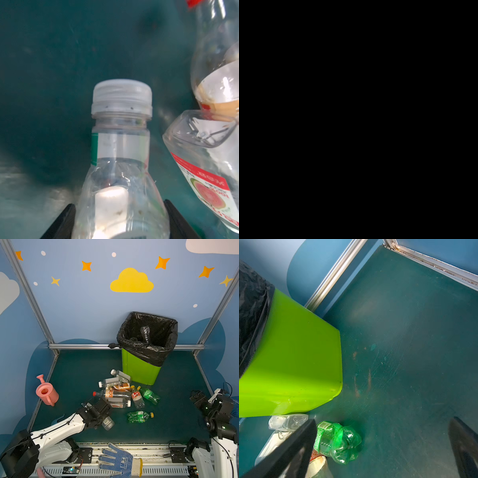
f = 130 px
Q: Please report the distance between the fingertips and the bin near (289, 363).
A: I'd put it at 0.265 m.
